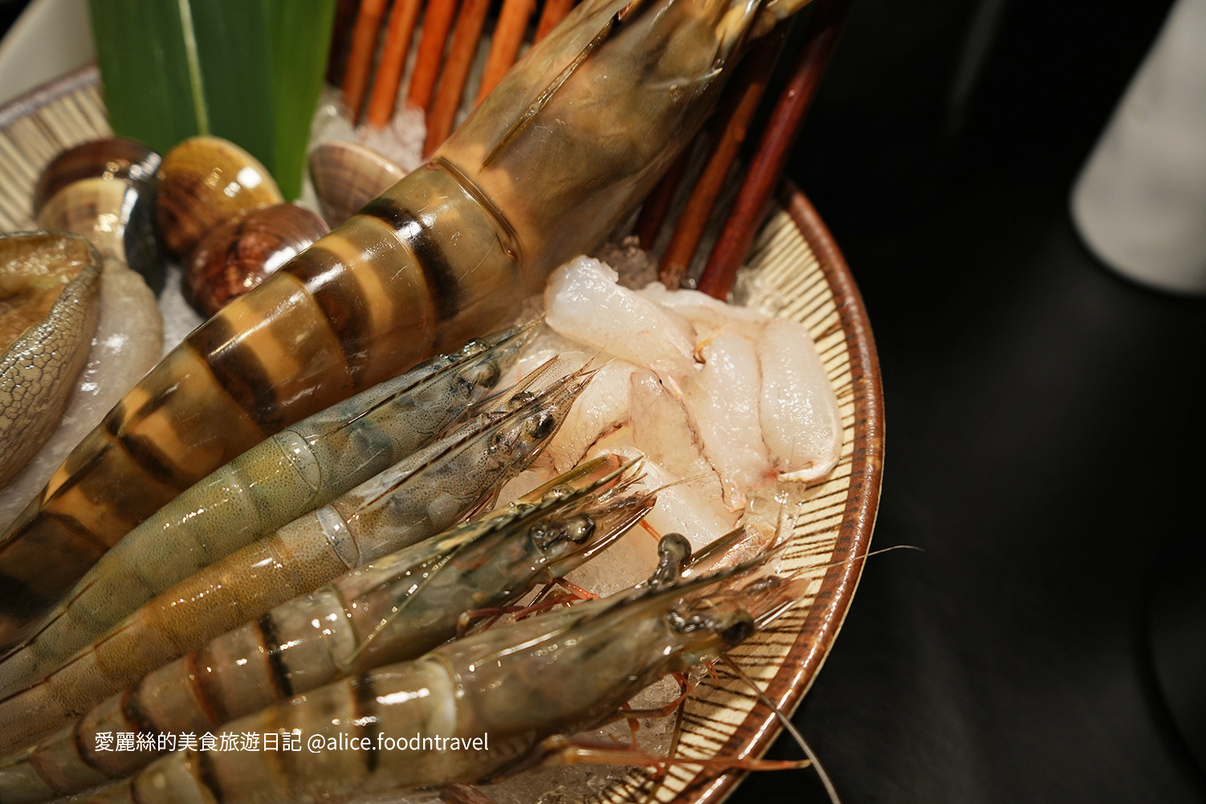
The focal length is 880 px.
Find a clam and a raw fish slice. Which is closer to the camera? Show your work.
Clam: at (105, 201), depth ≈ 22.3 cm
Raw fish slice: at (731, 414), depth ≈ 19.7 cm
Depths: 19.7 < 22.3
Closer to the camera: raw fish slice
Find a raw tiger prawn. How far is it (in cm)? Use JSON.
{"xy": [473, 703], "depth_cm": 14.6}
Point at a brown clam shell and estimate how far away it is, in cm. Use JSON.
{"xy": [246, 252], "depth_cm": 21.4}
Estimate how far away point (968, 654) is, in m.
0.212
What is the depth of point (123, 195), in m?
0.225
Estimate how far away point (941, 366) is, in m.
0.260
